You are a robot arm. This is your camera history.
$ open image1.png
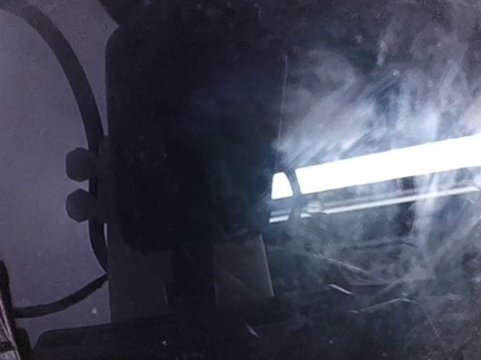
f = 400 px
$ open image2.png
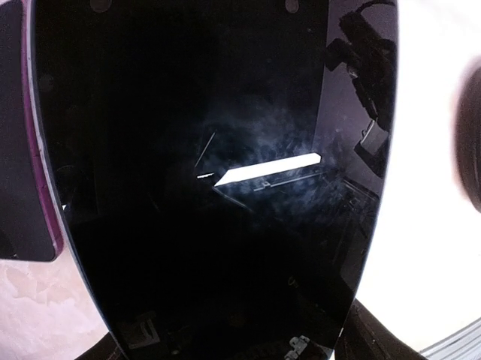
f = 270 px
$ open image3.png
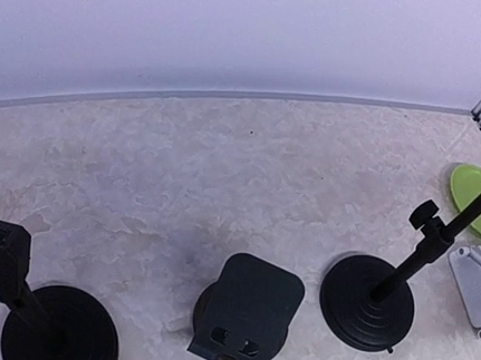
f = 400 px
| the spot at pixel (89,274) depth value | 36 centimeters |
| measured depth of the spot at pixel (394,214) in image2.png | 14 centimeters |
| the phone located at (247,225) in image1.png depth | 5 centimeters |
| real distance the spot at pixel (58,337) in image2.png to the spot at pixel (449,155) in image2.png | 30 centimeters |
